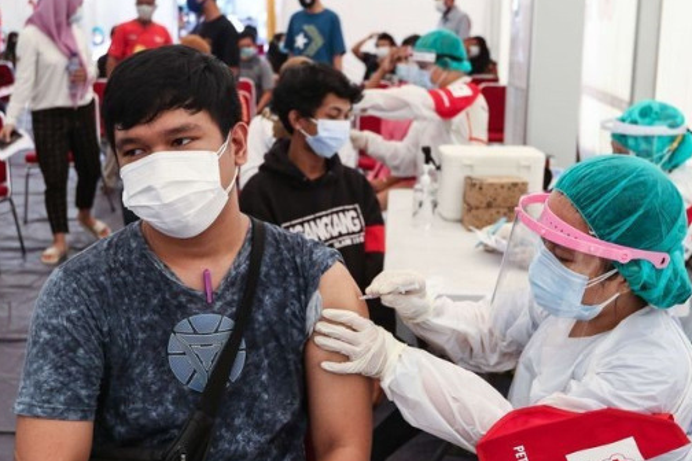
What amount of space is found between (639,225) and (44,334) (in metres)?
0.91

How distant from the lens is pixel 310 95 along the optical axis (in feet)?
8.66

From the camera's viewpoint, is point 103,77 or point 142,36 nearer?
point 142,36

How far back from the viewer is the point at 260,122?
141 inches

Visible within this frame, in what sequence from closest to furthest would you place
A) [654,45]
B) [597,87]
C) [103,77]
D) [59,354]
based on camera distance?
1. [59,354]
2. [654,45]
3. [597,87]
4. [103,77]

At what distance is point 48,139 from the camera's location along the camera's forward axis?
4682mm

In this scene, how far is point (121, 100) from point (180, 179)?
0.46 ft

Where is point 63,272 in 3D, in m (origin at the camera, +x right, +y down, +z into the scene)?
(-0.39, 0.06, 1.28)

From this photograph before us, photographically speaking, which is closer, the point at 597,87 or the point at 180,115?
the point at 180,115

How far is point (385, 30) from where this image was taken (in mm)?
9783

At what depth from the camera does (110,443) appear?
1.31m

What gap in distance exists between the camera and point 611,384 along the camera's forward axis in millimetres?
1414

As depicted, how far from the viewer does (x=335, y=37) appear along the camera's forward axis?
20.0 feet

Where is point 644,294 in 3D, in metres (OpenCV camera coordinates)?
(0.48, 0.10, 1.47)

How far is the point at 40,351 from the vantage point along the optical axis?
49.2 inches

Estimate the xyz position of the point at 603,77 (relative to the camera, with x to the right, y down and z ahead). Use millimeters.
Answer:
(1818, -1082, 6427)

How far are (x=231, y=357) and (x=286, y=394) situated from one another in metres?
0.12

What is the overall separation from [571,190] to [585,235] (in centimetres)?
8

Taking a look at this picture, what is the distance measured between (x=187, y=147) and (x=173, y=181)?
58mm

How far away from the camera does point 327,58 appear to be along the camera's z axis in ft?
20.2

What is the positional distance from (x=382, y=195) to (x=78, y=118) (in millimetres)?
1863

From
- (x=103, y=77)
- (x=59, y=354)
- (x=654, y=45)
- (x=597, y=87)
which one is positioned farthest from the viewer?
(x=103, y=77)

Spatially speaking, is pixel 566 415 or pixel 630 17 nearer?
pixel 566 415
